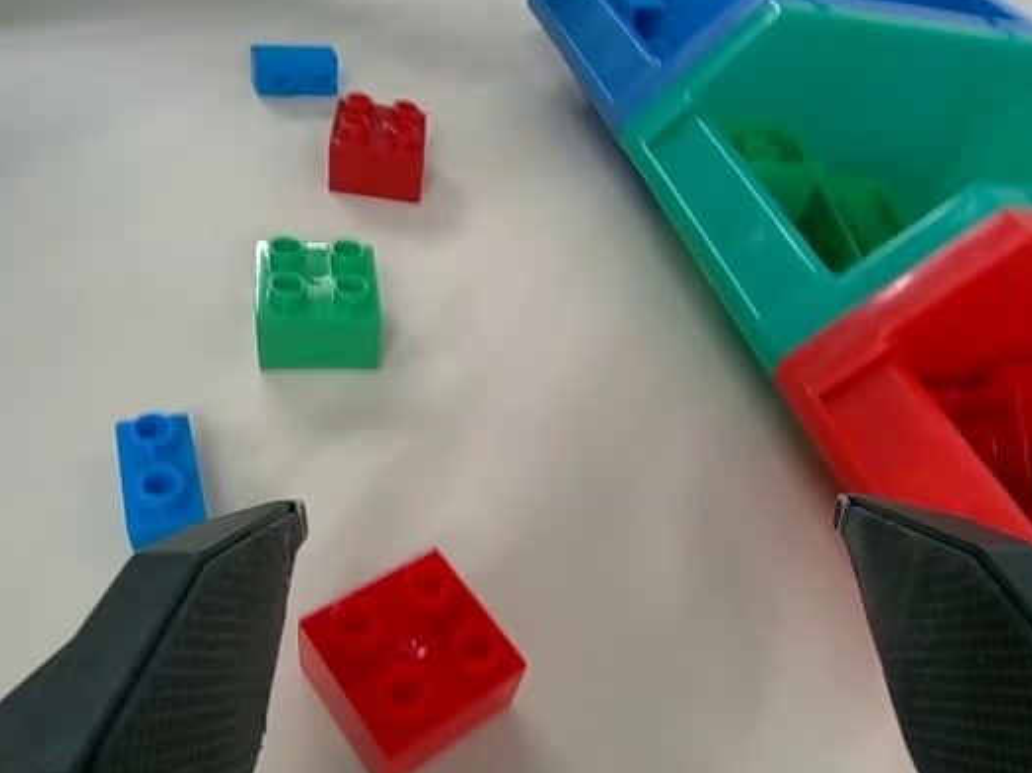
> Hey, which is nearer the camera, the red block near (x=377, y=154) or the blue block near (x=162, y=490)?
the blue block
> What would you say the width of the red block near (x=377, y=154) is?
approx. 1.2 in
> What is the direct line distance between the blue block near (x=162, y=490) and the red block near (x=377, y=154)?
approx. 5.9 in
